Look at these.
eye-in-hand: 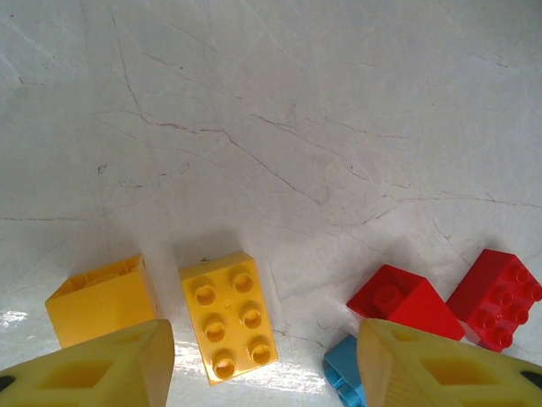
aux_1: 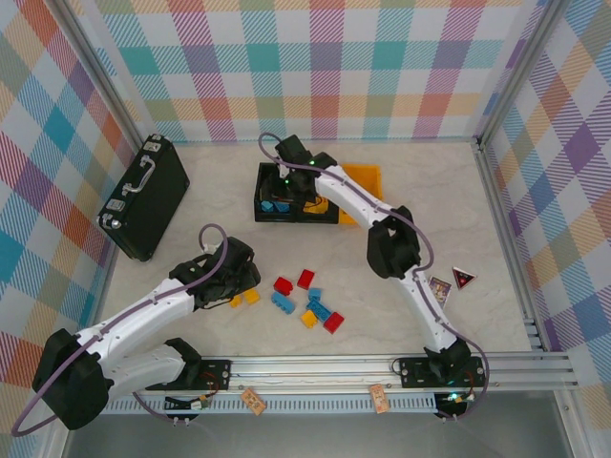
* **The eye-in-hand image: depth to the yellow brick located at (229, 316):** 14.6cm
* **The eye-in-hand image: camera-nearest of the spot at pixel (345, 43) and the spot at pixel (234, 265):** The spot at pixel (234, 265)
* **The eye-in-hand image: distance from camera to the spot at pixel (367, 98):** 18.4cm
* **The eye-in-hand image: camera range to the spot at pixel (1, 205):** 13.6cm
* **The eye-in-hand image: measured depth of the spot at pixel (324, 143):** 17.7cm
